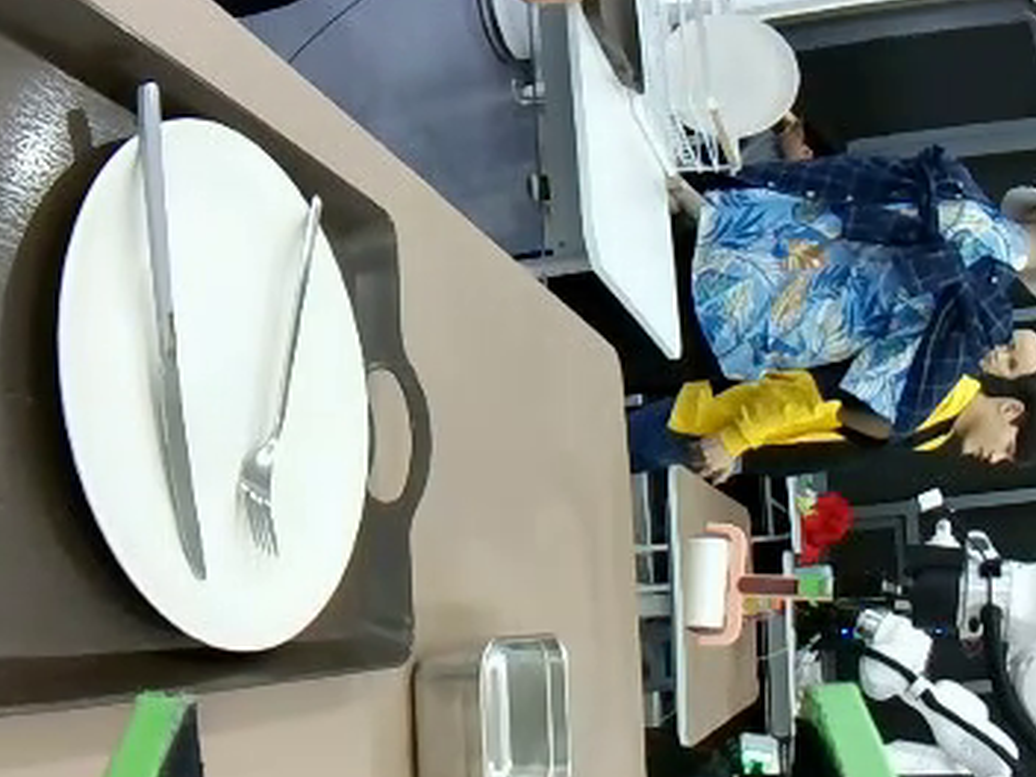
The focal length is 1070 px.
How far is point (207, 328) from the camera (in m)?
0.498
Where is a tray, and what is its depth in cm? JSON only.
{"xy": [7, 610], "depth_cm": 37.4}
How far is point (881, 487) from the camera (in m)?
4.577
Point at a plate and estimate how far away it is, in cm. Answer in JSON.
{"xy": [236, 210], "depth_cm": 52.6}
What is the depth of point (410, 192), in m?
0.779
